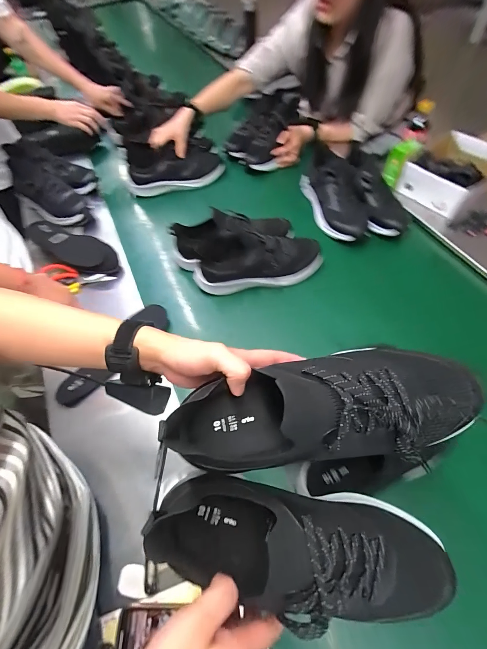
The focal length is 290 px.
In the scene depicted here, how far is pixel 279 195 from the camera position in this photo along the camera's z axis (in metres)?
1.014

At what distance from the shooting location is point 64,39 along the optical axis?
4.930ft

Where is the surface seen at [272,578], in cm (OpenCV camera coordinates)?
(2.5, 21.8, 25.0)

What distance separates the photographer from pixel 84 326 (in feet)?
0.979

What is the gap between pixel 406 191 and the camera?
0.854 m

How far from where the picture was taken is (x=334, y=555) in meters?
0.253

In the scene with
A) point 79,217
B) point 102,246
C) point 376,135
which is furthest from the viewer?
point 376,135

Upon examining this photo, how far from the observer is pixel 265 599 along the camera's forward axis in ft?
0.814

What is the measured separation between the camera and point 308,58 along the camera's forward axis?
0.991m

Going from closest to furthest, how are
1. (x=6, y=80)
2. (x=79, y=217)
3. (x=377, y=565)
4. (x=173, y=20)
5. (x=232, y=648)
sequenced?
1. (x=232, y=648)
2. (x=377, y=565)
3. (x=79, y=217)
4. (x=6, y=80)
5. (x=173, y=20)

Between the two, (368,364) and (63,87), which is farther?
(63,87)

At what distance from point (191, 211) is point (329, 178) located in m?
0.473

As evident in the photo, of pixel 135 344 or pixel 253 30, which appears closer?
pixel 135 344

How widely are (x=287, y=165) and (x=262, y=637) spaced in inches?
44.61

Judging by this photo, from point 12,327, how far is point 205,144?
981 mm

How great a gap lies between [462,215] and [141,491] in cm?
109.8

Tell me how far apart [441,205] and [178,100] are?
99.2cm

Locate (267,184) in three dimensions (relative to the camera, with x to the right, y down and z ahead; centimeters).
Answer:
(8.2, -48.2, 100.7)

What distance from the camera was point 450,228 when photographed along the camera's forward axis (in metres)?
0.835

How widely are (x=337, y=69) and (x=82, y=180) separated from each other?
91.0cm

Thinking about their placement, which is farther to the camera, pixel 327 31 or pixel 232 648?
pixel 327 31

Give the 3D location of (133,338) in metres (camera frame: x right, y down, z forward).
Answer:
(-0.109, 0.014, 0.289)

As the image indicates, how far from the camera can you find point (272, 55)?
98.0 cm
